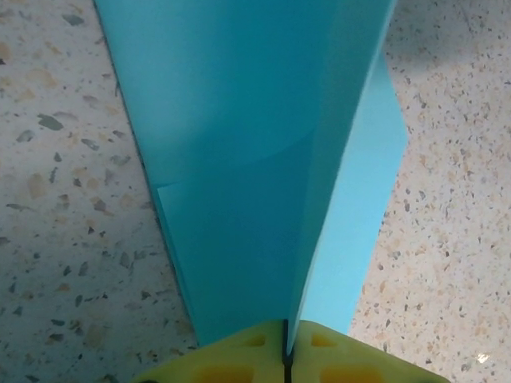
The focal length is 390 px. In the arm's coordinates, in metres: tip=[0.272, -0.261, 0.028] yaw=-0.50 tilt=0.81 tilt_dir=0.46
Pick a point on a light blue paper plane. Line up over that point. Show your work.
Light blue paper plane: pixel (264, 111)
Spot straight below the gripper: (254, 330)
Gap right in the picture ≈ 0.002 m
Gap up in the picture ≈ 0.064 m
Picture right, in the arm's axes = (cos(yaw), sin(yaw)) = (cos(-0.50), sin(-0.50)) = (0.878, -0.479)
Picture up, in the arm's axes = (-sin(yaw), cos(yaw)) = (0.479, 0.878)
Move = gap right × picture right + gap up × picture up = 0.002 × (0.878, -0.479) + 0.064 × (0.479, 0.878) = (0.032, 0.055) m
Goal = tip + move = (0.272, -0.261) + (0.032, 0.055) = (0.304, -0.206) m
Distance to move = √(0.032² + 0.055²) = 0.064 m
Lined up before moving (within 0.02 m)? 0.064 ≥ 0.02, so no
